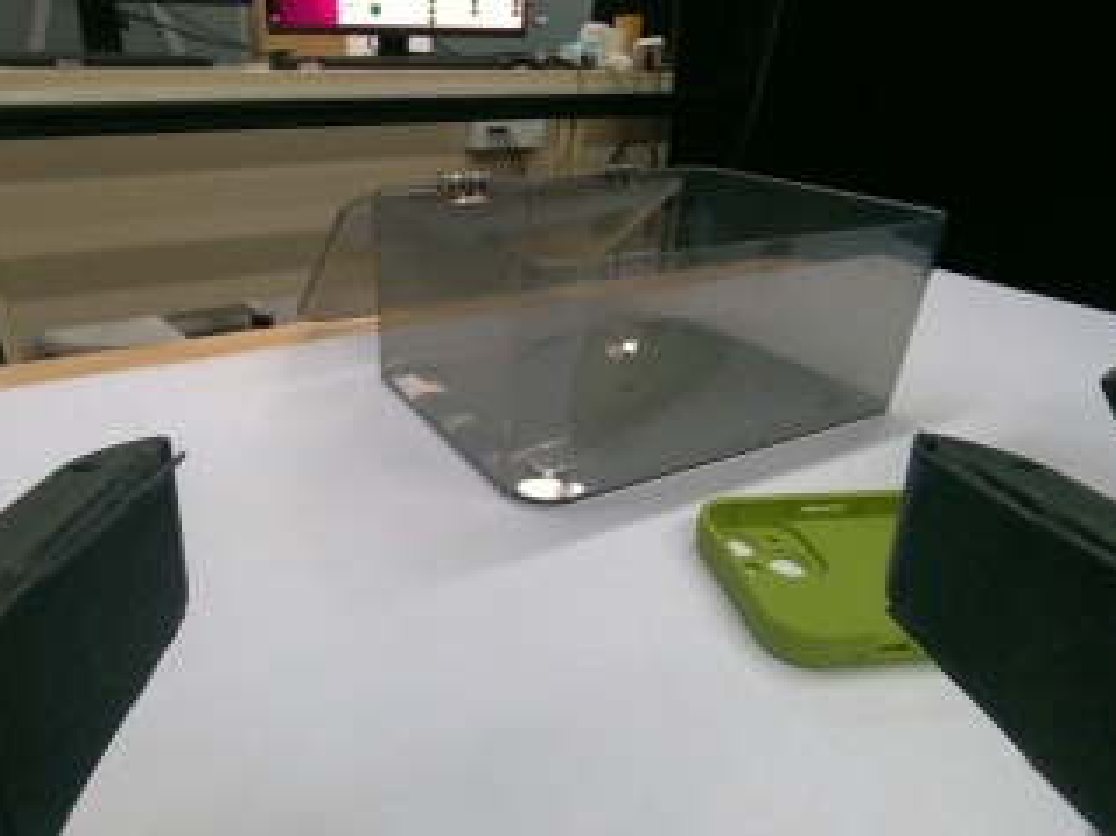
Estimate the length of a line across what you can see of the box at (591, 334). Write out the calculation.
Real size ≈ 25.4 cm
Opposite edges: (384, 344), (915, 321)
Apparent size = √((915 − 384)² + (344 − 321)²) = 531 px
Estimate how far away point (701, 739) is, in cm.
20.1
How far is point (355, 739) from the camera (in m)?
0.200
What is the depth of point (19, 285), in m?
1.310
